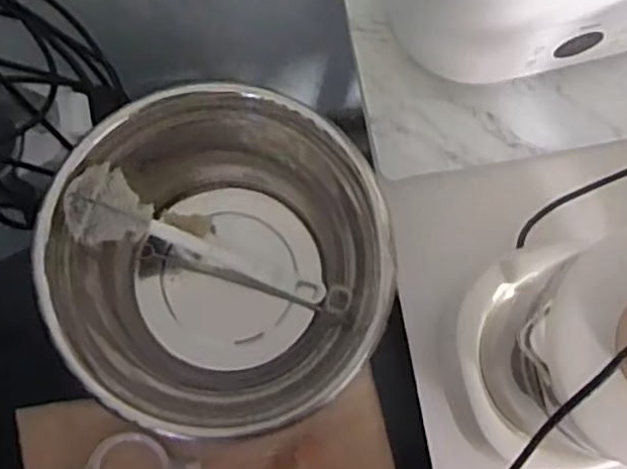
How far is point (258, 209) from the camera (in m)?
0.512
